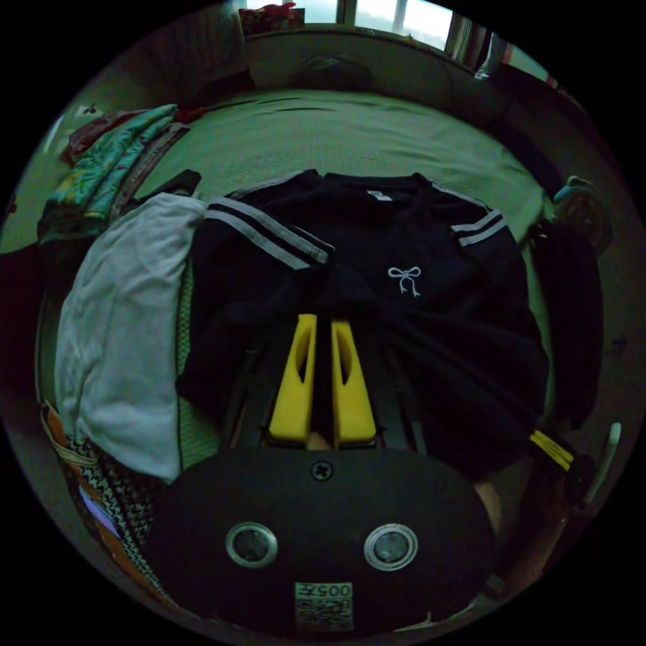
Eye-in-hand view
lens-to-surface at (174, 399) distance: 15.8 centimeters
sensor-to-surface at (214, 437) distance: 15.9 centimeters
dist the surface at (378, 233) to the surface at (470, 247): 13.7 centimeters
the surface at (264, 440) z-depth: 6.0 centimeters
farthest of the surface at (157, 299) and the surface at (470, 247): the surface at (470, 247)
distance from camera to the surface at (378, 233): 19.4 centimeters
